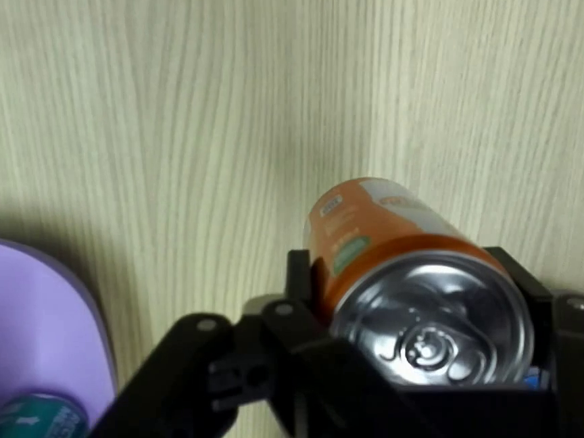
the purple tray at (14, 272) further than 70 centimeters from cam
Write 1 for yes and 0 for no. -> 0
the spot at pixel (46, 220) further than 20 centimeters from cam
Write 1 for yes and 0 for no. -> 1
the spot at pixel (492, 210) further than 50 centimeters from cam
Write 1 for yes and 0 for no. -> 0
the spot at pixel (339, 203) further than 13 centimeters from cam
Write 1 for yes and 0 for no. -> 1
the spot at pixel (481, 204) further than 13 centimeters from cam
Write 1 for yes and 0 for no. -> 1
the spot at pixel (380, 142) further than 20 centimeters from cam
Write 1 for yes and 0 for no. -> 1
